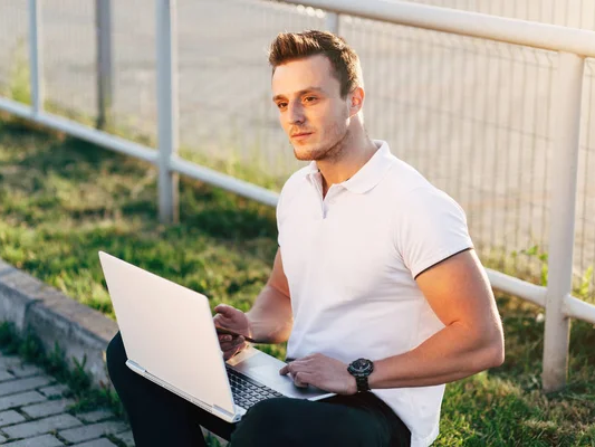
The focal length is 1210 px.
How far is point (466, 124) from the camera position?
9.50 metres

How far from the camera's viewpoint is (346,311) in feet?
10.6

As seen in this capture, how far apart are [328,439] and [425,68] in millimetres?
8895

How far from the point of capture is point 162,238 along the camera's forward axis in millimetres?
6227

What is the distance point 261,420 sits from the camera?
291 cm

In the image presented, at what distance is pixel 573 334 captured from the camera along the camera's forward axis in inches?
180

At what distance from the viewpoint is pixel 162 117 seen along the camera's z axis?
6434 millimetres

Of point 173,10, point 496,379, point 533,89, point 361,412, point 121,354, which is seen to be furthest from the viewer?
point 533,89

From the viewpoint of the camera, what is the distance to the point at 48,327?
4895 millimetres

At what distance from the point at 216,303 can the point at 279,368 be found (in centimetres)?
189

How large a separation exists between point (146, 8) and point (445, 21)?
4647 millimetres

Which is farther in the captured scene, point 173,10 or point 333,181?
point 173,10

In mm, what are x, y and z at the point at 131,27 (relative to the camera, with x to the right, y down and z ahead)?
(-1308, -1541, 9516)

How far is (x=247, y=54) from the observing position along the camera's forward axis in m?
8.59

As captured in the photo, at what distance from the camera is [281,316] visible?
363cm

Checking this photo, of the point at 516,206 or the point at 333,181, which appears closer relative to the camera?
the point at 333,181

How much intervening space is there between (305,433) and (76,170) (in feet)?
15.6

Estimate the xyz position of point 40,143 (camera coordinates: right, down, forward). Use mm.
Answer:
(-1692, -526, 7977)

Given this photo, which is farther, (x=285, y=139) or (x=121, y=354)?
(x=285, y=139)

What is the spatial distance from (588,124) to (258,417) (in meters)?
2.41

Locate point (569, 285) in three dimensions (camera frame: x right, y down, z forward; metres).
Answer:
(0.94, 0.21, 4.18)

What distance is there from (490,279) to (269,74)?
4843 millimetres

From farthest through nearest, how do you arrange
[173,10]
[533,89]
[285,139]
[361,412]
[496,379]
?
[533,89] → [285,139] → [173,10] → [496,379] → [361,412]
